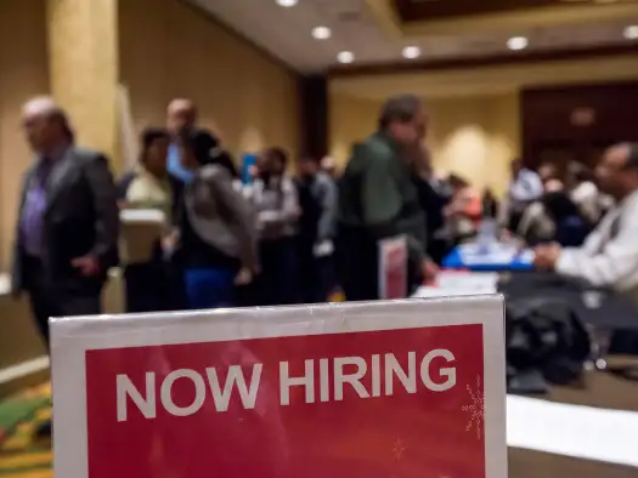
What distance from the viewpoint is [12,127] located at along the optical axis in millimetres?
3726

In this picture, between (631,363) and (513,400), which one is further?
(631,363)

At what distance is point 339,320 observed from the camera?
55 centimetres

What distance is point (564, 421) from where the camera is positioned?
1082 millimetres

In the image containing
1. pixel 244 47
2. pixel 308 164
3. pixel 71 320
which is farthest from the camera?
pixel 244 47

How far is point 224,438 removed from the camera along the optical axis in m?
0.53

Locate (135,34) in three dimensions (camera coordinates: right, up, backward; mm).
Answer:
(-1292, 1442, -5025)

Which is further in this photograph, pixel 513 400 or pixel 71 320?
pixel 513 400

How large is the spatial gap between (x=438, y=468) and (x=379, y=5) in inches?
244

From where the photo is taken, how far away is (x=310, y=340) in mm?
550

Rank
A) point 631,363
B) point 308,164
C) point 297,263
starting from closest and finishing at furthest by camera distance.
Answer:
point 631,363, point 297,263, point 308,164

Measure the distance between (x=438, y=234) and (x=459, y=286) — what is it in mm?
1656

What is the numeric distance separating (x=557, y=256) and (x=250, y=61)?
593 centimetres

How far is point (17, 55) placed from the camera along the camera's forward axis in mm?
3765

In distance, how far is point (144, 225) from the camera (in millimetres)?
3219

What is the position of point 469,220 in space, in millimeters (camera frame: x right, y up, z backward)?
(1162, 145, -5553)

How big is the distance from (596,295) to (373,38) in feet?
20.2

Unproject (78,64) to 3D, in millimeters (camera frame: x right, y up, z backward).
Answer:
(-1326, 961, -3926)

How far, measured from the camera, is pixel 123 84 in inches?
187

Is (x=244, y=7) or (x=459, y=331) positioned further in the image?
(x=244, y=7)

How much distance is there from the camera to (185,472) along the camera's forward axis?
0.52m

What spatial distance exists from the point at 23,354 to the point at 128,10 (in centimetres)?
259

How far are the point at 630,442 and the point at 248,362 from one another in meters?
0.69
